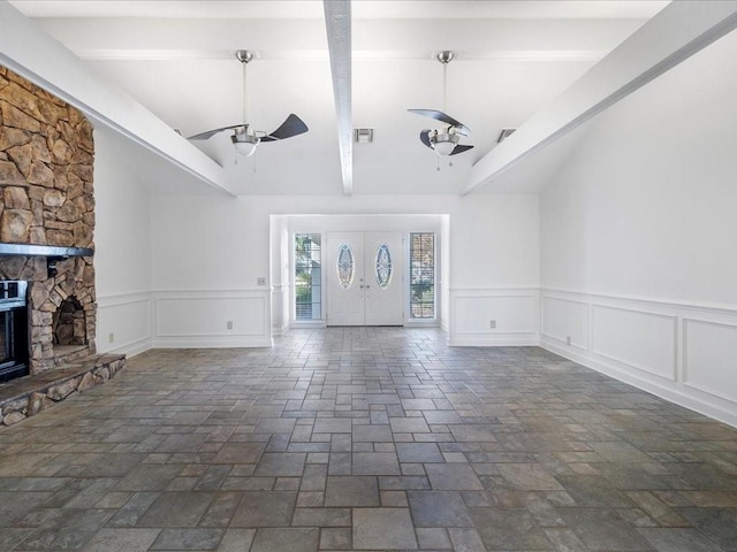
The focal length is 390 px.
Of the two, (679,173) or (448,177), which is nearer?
(679,173)

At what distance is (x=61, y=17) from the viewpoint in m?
3.20

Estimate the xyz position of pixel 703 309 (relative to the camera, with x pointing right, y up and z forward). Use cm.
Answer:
(280, -28, 330)

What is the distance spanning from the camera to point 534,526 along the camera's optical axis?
191 cm

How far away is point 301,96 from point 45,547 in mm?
4310

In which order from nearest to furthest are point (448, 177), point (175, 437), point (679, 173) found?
point (175, 437) < point (679, 173) < point (448, 177)

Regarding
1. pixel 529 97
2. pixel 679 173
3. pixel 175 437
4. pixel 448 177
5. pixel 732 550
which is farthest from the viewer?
pixel 448 177

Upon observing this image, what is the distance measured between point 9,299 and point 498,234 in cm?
597

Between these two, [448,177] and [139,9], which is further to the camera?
[448,177]

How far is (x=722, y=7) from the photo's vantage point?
73.2 inches

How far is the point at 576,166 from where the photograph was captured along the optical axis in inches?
200

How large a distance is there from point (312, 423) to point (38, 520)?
1693 millimetres

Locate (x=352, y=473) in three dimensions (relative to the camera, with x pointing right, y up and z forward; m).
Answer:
(-0.09, -1.20, 2.39)

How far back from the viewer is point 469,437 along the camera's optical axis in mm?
2893

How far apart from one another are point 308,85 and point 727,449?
4821 mm

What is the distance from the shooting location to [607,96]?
2715 mm

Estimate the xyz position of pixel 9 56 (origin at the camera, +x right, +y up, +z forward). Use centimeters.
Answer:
(-194, 119, 213)

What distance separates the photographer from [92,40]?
321cm

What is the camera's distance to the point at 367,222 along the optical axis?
8383 millimetres

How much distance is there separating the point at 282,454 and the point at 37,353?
290cm

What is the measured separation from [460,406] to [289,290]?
5.60m

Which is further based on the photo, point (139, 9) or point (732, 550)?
point (139, 9)

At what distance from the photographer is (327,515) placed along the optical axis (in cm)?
200
